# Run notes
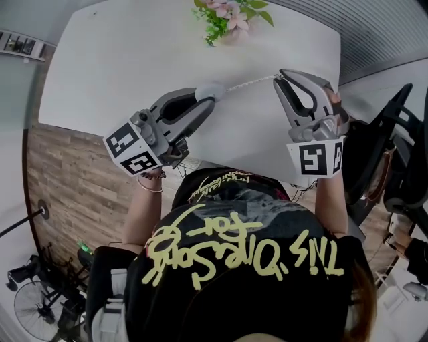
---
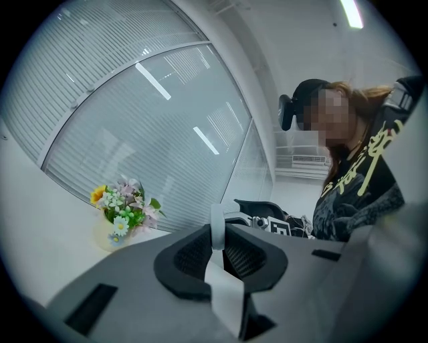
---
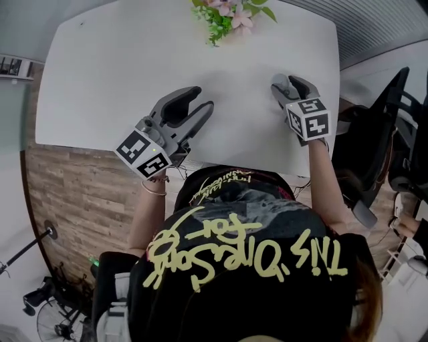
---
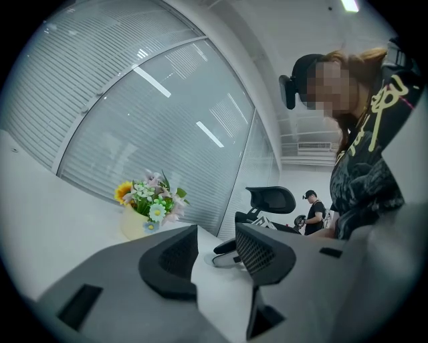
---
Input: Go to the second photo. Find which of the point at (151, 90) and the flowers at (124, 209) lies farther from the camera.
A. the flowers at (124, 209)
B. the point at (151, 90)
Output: B
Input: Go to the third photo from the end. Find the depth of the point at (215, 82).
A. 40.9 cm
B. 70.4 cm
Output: B
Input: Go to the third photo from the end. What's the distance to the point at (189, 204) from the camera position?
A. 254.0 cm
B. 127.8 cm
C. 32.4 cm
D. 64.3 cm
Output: D
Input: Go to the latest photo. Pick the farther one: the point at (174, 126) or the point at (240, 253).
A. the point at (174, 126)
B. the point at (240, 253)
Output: A
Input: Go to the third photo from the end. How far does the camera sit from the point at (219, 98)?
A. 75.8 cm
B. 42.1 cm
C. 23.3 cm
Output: A
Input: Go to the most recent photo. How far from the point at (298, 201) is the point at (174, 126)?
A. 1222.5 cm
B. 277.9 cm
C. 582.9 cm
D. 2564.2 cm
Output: B
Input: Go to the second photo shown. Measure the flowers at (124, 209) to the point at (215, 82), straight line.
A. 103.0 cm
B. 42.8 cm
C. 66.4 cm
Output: A
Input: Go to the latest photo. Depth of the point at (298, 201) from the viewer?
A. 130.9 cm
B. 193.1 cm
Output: B
